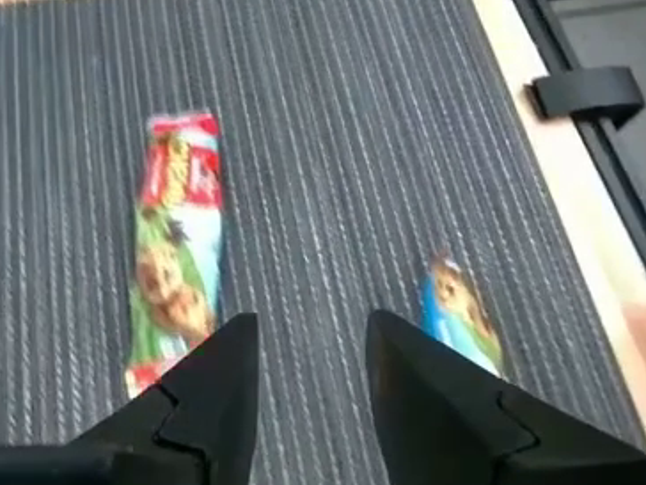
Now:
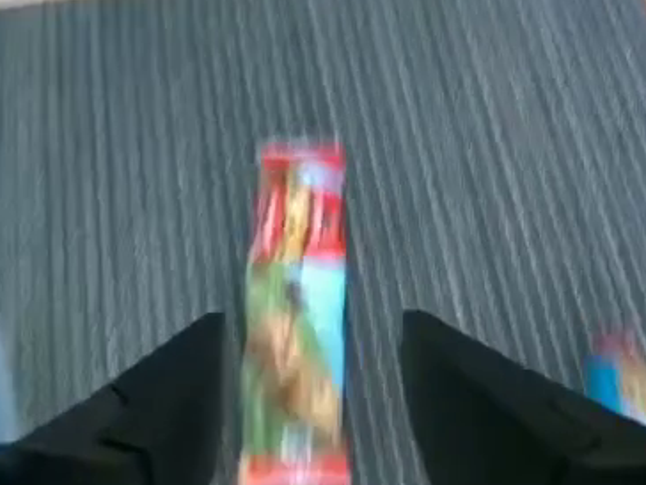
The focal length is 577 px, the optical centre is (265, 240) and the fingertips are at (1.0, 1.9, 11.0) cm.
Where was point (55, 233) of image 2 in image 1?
out of view
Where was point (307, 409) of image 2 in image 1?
[185, 319]
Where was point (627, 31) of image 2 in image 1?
[457, 27]
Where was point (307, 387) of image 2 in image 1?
[184, 303]
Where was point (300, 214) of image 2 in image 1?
[183, 167]
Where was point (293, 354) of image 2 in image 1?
[175, 278]
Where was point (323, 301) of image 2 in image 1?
[204, 238]
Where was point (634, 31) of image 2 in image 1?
[463, 27]
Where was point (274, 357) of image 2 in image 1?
[157, 280]
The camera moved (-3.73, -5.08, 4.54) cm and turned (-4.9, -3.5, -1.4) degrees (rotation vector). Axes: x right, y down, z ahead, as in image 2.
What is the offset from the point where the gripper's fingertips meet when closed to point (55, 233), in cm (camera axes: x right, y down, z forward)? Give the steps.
Same point in image 1: out of view, so can't triangulate
Estimated depth ~ 25.7 cm
Right of the camera = (x - centre x) * depth / focal length = (55 - 265) * 25.7 / 577 = -9.4 cm
Down from the camera = (y - centre y) * depth / focal length = (233 - 240) * 25.7 / 577 = -0.3 cm
Offset = (right, down, depth) - fingertips = (-9.4, -0.3, 25.7) - (1.0, 1.9, 11.0) = (-10.4, -2.2, 14.7) cm
If I closed now, would that point be between the fingertips? no
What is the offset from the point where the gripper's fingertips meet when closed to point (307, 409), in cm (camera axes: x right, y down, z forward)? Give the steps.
Same point in image 1: (185, 319)
Lens distortion: small
Without the rotation = (185, 319) rotated by (4.9, 3.5, 1.4) degrees = (220, 267)
Shift in y = 267 - 409 = -142 px
Pixels from centre = 267 - 240 = 27 px
Depth = (focal length * move down - pixels from centre * move ahead) / shift = (577 * (-5.08) - 27 * 4.54) / (-142) = (-2931.16 - 122.58) / (-142) = -3053.74 / (-142) = 21.5 cm
Right of the camera = (x - centre x) * depth / focal length = (307 - 265) * 21.5 / 577 = 1.6 cm
Down from the camera = (y - centre y) * depth / focal length = (409 - 240) * 21.5 / 577 = 6.3 cm
Offset = (right, down, depth) - fingertips = (1.6, 6.3, 21.5) - (1.0, 1.9, 11.0) = (0.6, 4.4, 10.5) cm
If I closed now, would that point be between the fingertips? no
